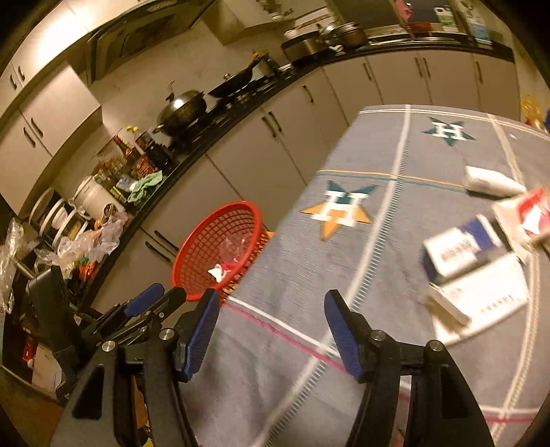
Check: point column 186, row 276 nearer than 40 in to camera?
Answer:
Yes.
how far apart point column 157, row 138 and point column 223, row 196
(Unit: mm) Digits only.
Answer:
629
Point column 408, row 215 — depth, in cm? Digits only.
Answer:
20.6
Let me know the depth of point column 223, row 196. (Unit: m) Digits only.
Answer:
0.886
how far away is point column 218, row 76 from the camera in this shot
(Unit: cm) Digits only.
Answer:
117.5
